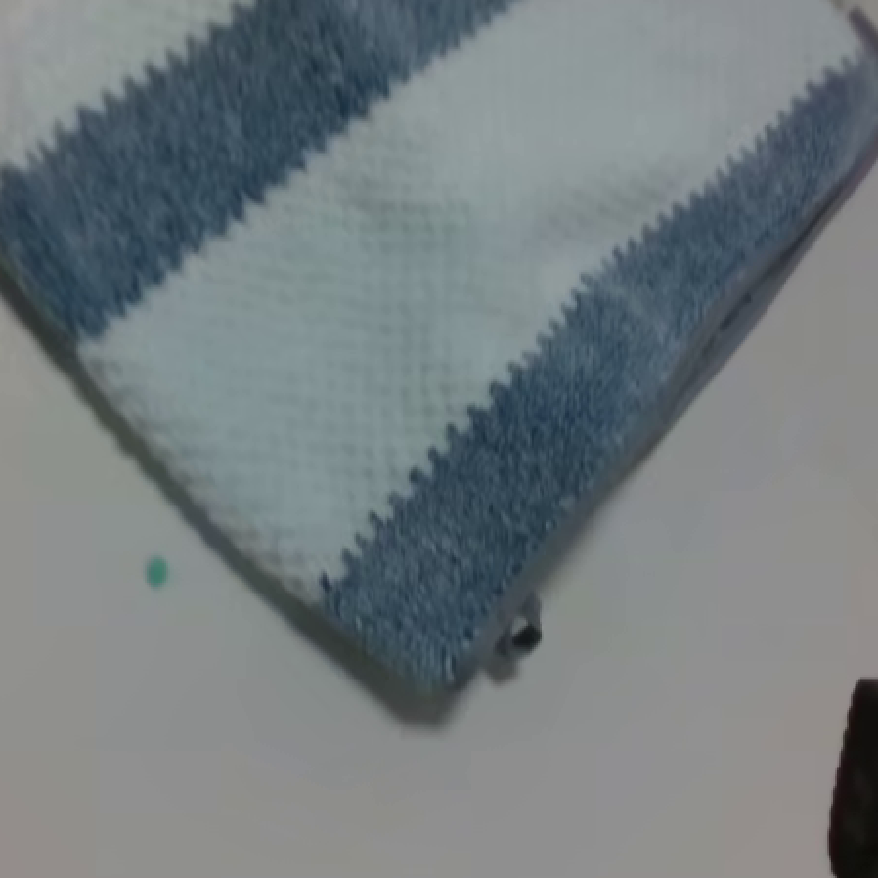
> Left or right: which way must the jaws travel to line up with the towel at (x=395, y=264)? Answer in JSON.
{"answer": "right"}
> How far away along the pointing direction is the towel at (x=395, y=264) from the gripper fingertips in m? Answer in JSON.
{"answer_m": 0.243}
